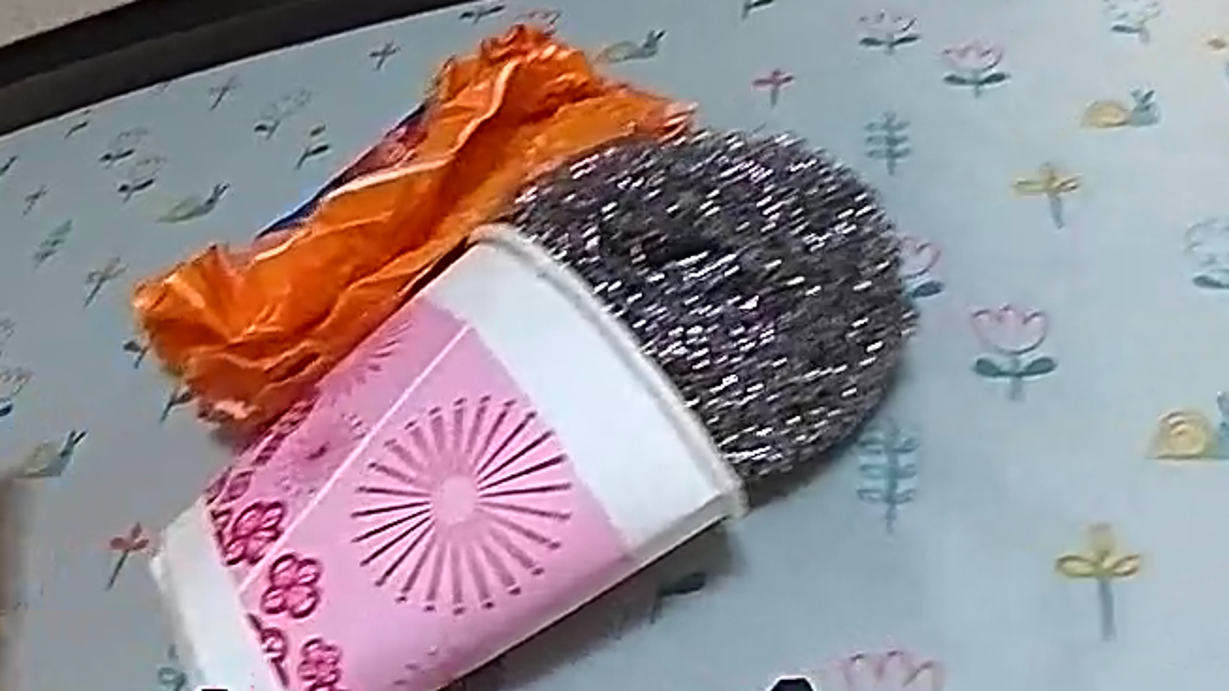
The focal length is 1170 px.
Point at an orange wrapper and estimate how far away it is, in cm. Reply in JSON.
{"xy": [249, 332], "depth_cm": 22.5}
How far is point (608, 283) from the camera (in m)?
0.184
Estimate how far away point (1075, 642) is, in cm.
16.1
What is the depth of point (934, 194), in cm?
23.7
